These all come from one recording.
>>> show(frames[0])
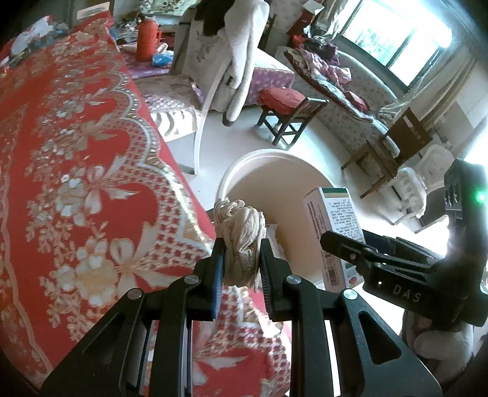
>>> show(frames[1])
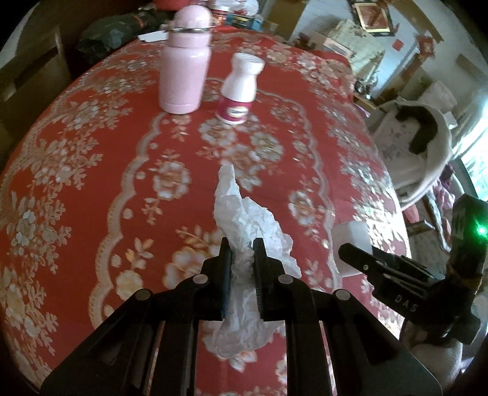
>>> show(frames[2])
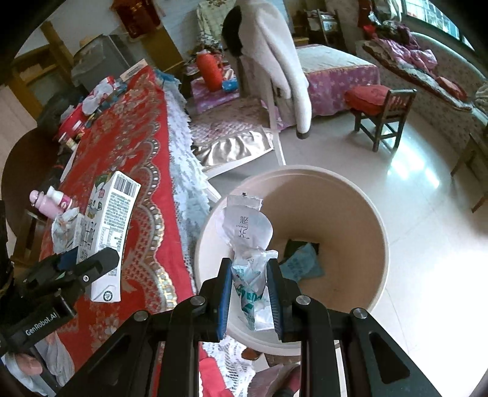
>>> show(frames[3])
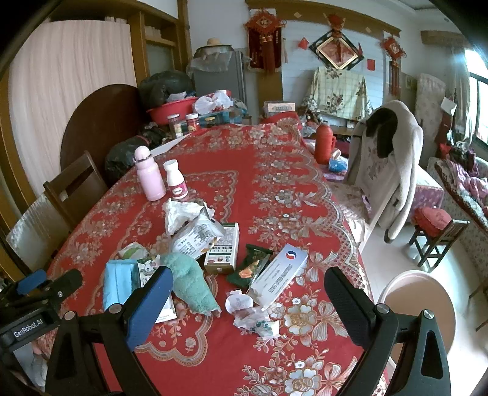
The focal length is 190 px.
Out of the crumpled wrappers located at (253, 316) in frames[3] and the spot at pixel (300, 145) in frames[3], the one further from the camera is the spot at pixel (300, 145) in frames[3].
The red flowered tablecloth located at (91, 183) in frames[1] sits 17.2 cm from the camera.
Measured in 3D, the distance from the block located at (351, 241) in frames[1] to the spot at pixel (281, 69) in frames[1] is 57.0 cm.
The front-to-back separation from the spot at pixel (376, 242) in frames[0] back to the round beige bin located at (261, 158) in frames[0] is 19.1 cm.
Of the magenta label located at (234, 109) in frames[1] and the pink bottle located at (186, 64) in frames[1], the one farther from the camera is the magenta label.
